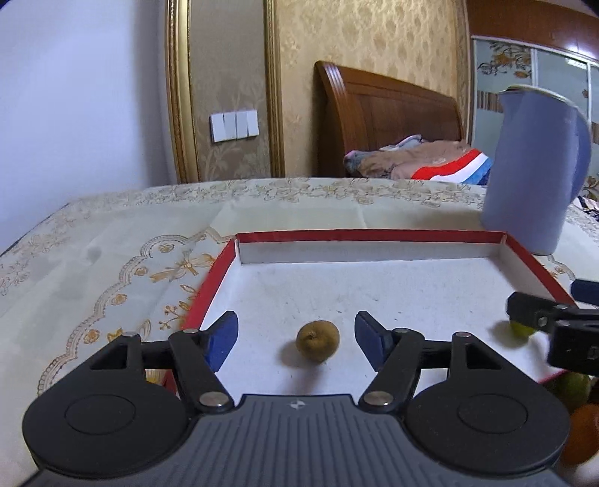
**I'm wondering whether the brown round fruit @ (317, 342) is less wide than 0.01 m.**
Nope

**Identify whichever of the wooden headboard and the brown round fruit @ (317, 342) lies farther from the camera. Reply in plain English.**
The wooden headboard is farther.

**Report the point-to-point distance between the brown round fruit @ (317, 342) and the wooden headboard @ (373, 112). Roughly is fine. Reply in plain English.**
I'd say 1.32 m.

